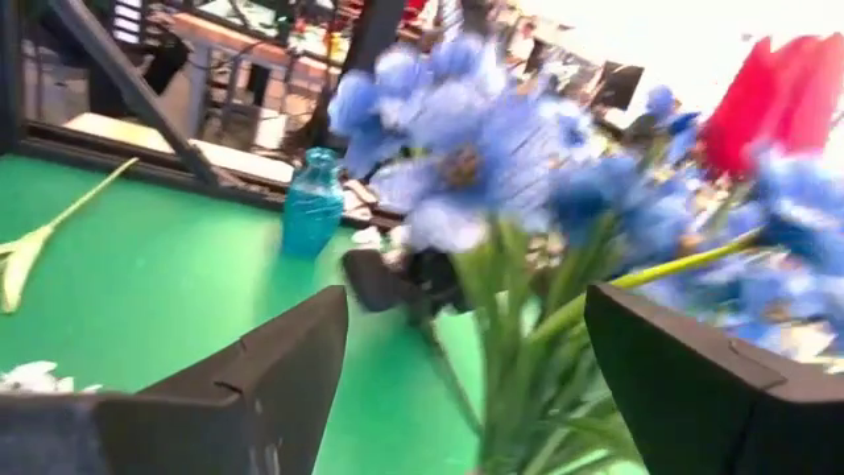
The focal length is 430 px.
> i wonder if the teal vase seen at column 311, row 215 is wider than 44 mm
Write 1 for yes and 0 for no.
1
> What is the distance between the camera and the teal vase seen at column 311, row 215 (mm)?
About 511 mm
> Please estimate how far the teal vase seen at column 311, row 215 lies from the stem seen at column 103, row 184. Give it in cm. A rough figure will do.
About 26 cm
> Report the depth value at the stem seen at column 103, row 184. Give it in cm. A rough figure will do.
About 51 cm
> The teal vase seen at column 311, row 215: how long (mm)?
About 135 mm
